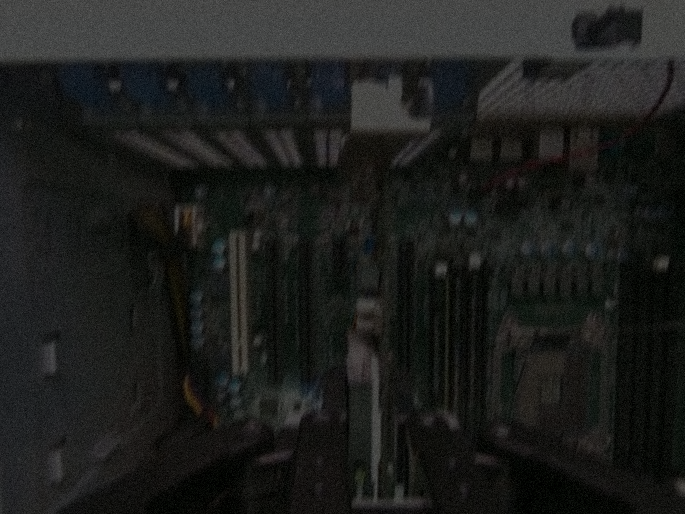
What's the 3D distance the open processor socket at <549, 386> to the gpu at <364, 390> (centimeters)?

19cm

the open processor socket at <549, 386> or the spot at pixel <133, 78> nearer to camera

the spot at pixel <133, 78>

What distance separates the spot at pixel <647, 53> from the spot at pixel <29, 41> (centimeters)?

17cm

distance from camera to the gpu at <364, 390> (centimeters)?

14cm

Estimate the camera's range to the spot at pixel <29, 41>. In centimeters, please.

11cm

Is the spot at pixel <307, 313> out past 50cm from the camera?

no

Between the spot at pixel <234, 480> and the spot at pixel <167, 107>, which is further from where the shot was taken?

the spot at pixel <167, 107>

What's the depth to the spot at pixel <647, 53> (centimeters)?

12cm

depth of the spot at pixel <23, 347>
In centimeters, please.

13cm

